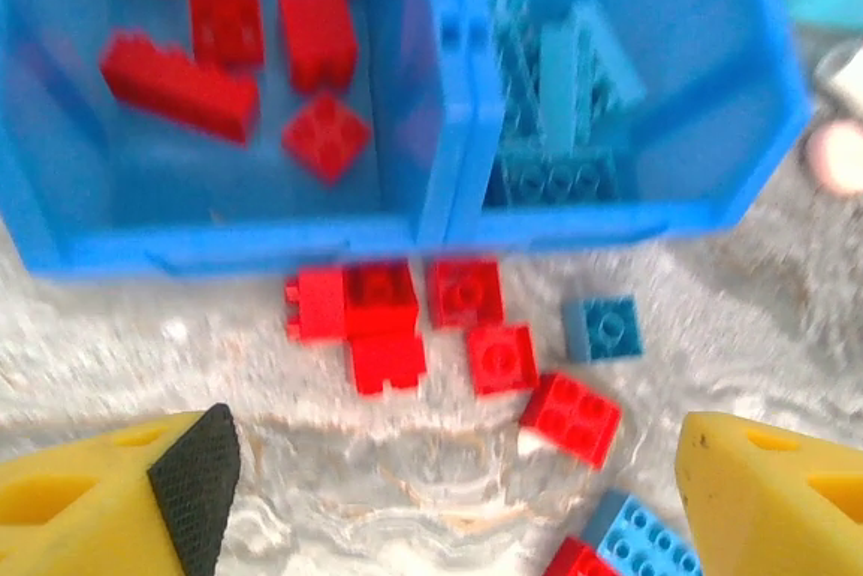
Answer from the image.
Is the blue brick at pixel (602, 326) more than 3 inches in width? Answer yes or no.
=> No
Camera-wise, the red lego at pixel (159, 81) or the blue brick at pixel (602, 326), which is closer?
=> The red lego
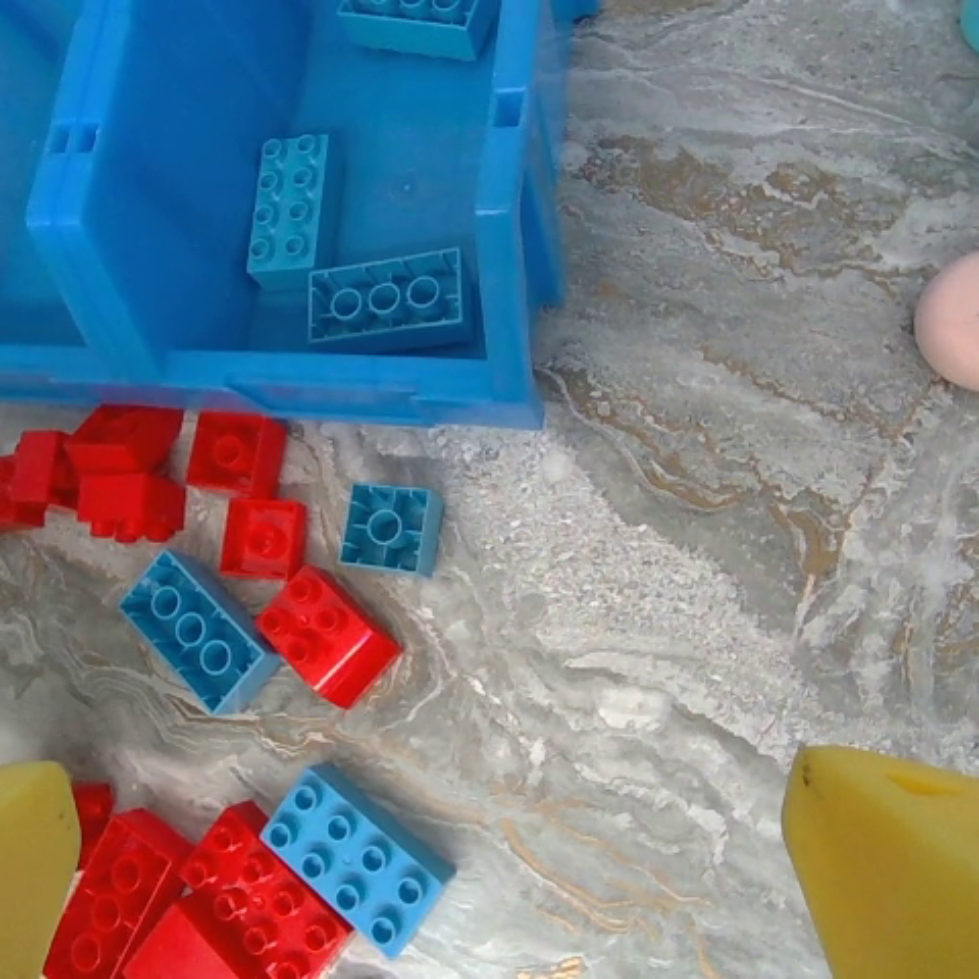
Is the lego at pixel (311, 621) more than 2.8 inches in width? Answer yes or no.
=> No
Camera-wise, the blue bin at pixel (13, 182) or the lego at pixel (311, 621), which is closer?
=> The lego
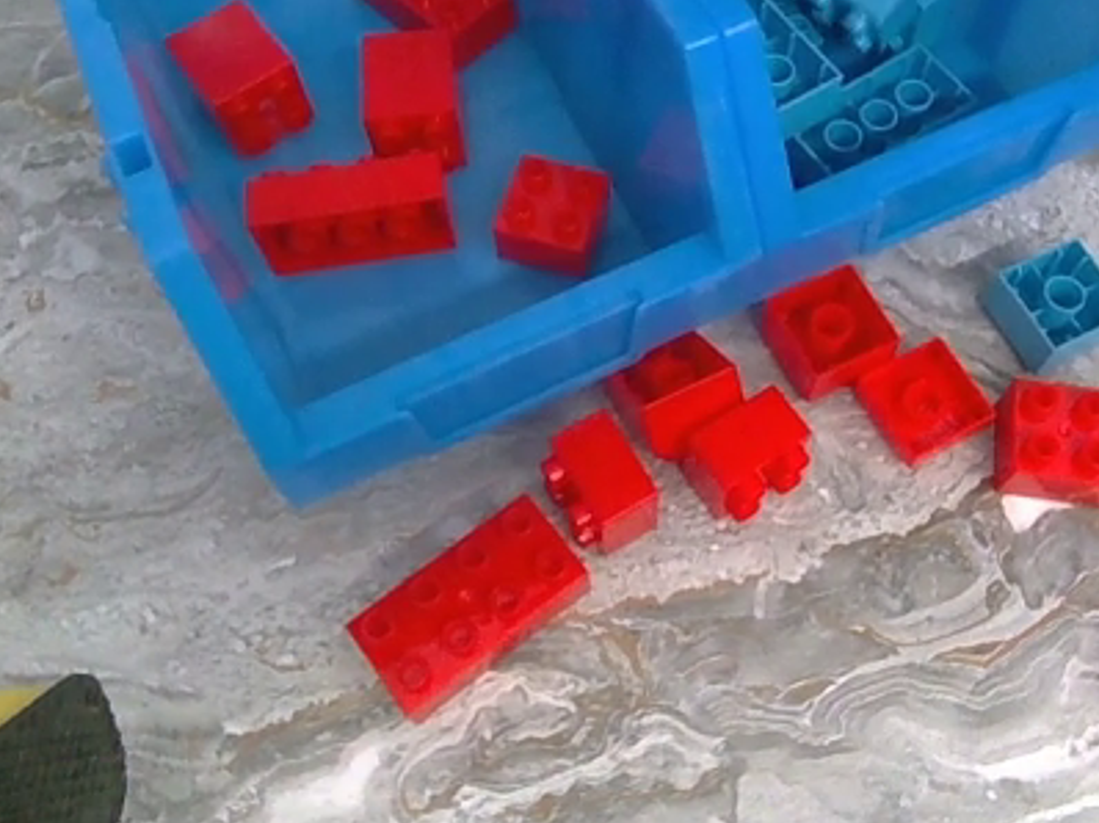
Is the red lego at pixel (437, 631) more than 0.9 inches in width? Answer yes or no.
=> Yes
